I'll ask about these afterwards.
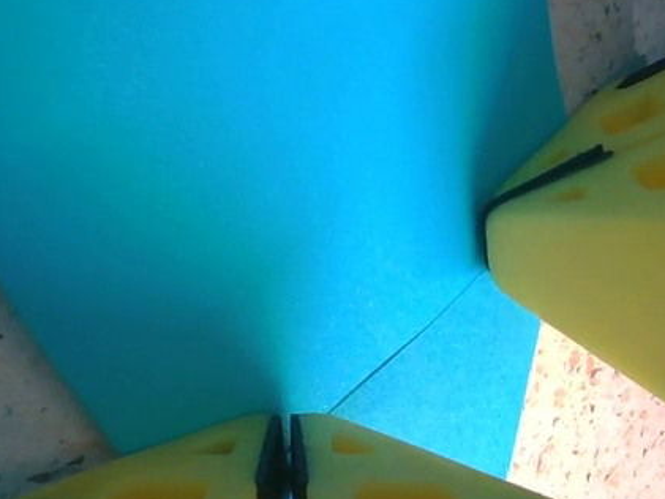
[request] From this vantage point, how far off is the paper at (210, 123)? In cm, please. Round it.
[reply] 8 cm.
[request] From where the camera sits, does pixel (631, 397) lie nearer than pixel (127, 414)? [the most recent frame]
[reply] No.
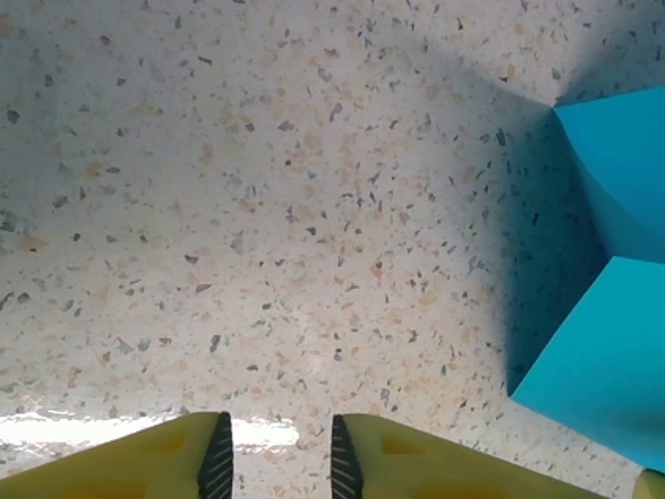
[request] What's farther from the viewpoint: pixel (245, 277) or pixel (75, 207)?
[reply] Pixel (245, 277).
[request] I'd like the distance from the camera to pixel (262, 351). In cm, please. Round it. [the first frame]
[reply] 9 cm.
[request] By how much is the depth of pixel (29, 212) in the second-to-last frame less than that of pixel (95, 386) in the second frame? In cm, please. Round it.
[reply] 7 cm.
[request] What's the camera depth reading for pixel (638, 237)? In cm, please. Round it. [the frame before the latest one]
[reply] 8 cm.
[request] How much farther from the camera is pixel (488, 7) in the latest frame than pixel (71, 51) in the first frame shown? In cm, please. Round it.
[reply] 10 cm.
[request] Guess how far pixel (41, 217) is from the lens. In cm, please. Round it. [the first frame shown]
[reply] 7 cm.
